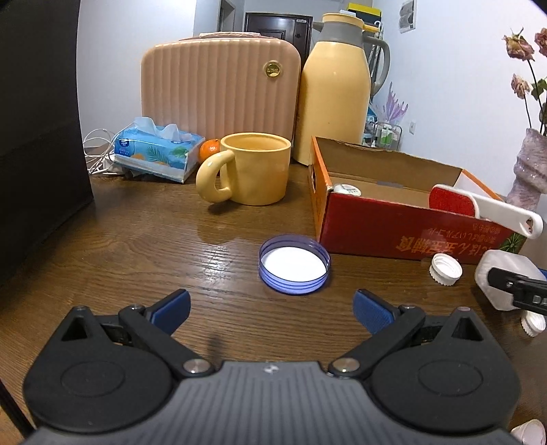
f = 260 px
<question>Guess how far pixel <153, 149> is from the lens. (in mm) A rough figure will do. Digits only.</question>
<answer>344</answer>
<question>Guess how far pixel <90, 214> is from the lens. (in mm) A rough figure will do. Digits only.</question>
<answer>288</answer>
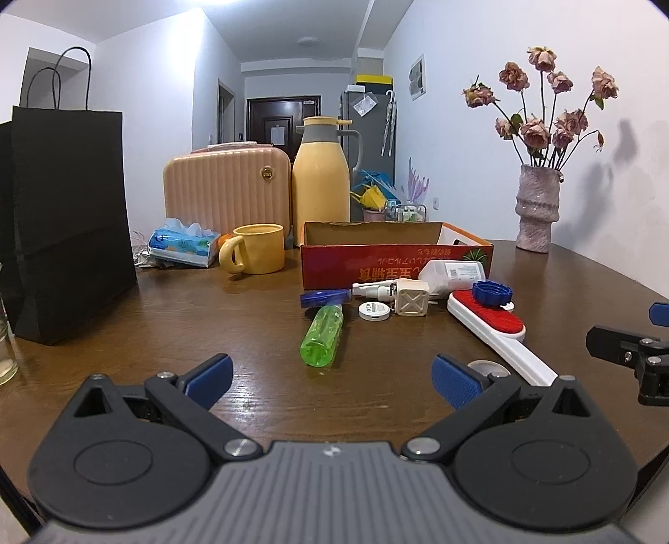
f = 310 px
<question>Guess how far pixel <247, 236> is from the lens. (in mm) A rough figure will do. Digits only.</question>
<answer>532</answer>
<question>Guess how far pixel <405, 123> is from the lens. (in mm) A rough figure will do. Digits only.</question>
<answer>2630</answer>
